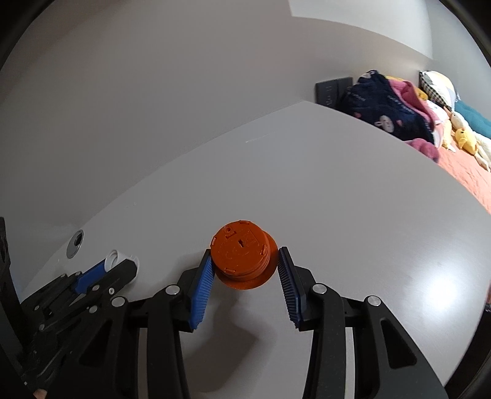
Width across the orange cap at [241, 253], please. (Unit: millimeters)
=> Maybe 41 mm.
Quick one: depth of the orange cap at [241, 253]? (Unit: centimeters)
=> That's 10.5 cm.
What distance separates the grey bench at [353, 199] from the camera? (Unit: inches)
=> It's 7.2 in away.
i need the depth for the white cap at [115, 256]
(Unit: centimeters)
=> That's 14.3 cm.
